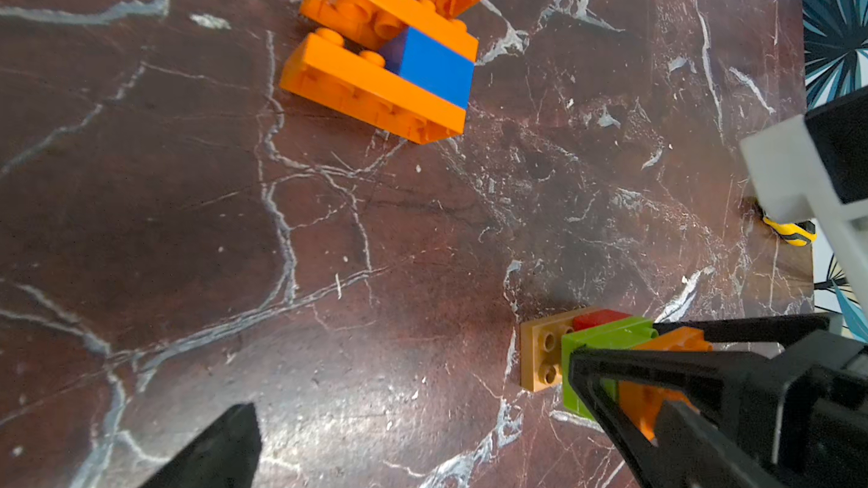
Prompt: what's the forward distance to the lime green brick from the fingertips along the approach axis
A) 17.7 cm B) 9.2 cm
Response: B

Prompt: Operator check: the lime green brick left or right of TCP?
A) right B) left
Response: A

